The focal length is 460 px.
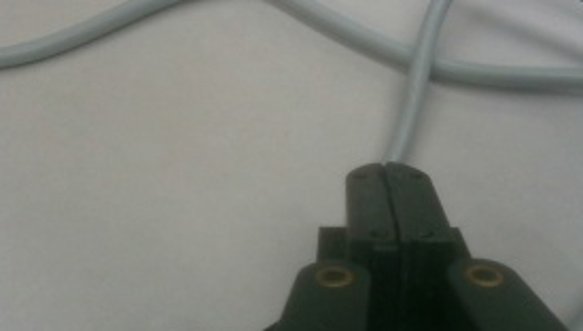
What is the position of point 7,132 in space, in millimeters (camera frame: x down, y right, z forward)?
(-12, -103, 180)

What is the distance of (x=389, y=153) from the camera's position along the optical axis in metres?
0.153

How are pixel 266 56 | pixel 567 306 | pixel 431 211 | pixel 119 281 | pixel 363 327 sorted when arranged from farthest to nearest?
pixel 266 56
pixel 119 281
pixel 567 306
pixel 431 211
pixel 363 327

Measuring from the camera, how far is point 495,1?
171 mm

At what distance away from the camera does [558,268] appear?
5.31 inches

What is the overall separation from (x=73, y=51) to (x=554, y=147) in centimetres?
18.3

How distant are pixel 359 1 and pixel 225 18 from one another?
0.175 feet

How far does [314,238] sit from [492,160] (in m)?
0.066

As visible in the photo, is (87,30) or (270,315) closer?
(270,315)

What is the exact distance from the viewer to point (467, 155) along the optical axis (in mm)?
152

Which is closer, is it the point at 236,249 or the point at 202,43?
the point at 236,249

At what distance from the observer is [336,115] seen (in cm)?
16.4

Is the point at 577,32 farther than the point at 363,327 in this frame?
Yes

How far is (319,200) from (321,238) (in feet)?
0.204

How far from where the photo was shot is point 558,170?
145 mm

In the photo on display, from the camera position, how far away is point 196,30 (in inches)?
7.34

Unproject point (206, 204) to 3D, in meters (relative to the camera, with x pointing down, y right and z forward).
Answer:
(0.013, -0.028, 0.159)

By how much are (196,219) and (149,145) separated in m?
0.034

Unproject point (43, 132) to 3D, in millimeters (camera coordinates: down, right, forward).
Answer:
(-12, -89, 178)

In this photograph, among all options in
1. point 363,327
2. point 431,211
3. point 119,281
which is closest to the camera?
point 363,327

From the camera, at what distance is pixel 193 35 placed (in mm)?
186

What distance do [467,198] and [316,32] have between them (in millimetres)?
84

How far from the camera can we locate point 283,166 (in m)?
0.160
